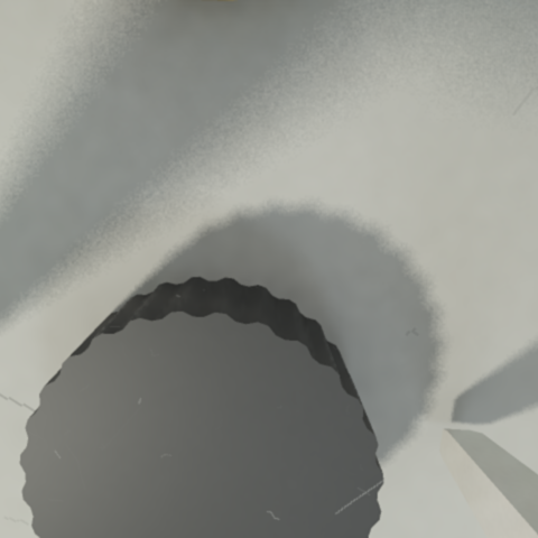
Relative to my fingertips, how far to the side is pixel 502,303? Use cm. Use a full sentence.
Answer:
Centering the tool tip on pixel 502,303 calls for a sideways translation of 6.0 centimetres right.
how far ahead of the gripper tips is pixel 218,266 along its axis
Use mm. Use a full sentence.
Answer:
Ignoring sideways offset, pixel 218,266 is ahead of the fingertips along the gripper's axis by 8 millimetres.
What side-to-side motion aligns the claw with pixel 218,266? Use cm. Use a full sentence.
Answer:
The off-center distance of pixel 218,266 from the gripper centerline is 1.0 centimetres right.
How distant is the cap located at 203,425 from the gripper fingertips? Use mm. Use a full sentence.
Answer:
The cap located at 203,425 sits 19 millimetres from the gripper's fingertips.
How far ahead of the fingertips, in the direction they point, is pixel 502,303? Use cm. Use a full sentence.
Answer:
Only counting the approach direction, pixel 502,303 is forward of the fingertip plane by 0.6 centimetres.
